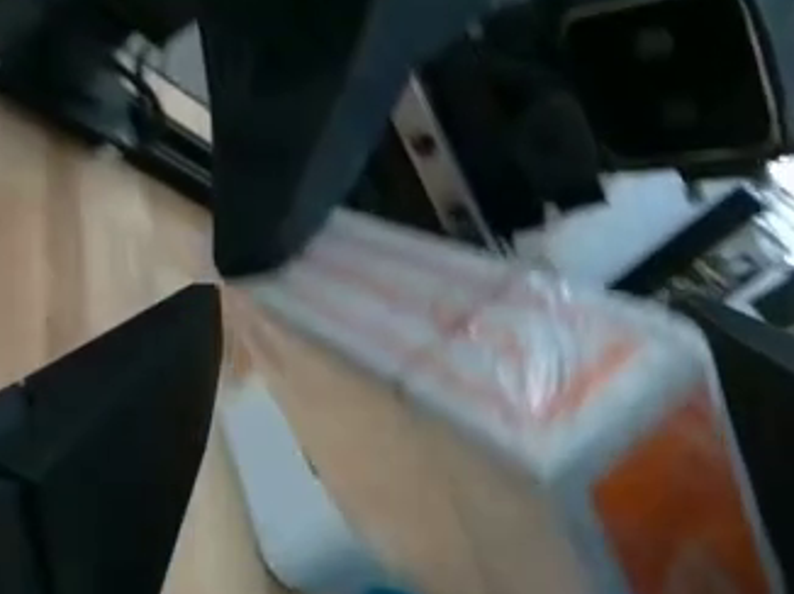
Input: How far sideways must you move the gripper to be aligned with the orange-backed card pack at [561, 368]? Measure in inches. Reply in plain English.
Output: 0.4 in to the right to line up with the orange-backed card pack at [561, 368].
